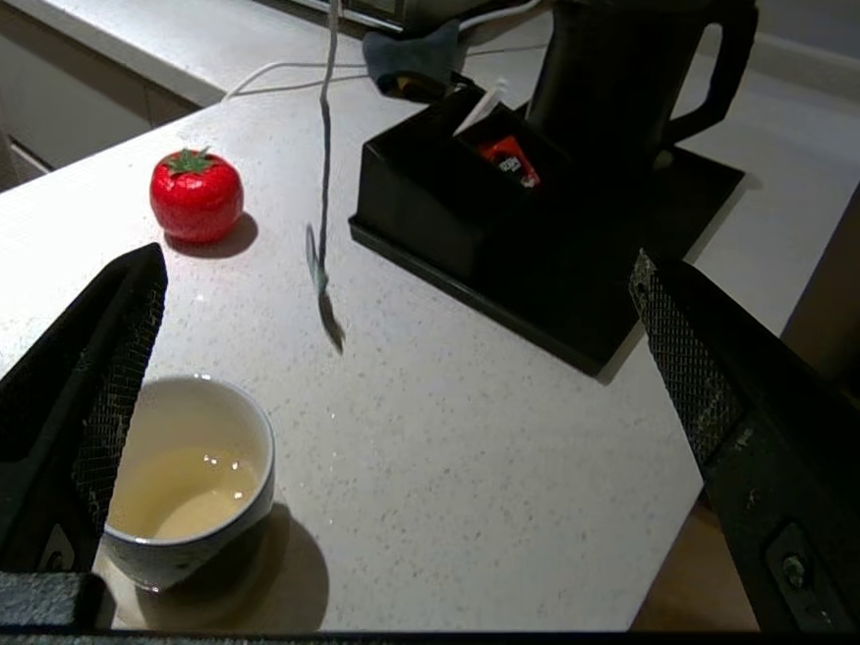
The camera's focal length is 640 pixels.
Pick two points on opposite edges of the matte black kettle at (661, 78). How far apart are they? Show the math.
Physical size ≈ 17.8 cm
Endpoints: (546, 51), (733, 96)
Size in the image = sqrt((733 - 546)^2 + (96 - 51)^2) = 192 px
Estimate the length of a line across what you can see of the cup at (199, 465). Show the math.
Physical size ≈ 9.6 cm
Endpoints: (172, 585), (219, 381)
Size in the image = sqrt((219 - 172)^2 + (585 - 381)^2) = 209 px
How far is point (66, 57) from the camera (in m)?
1.008
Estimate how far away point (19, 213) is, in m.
0.559
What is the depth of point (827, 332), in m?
1.024
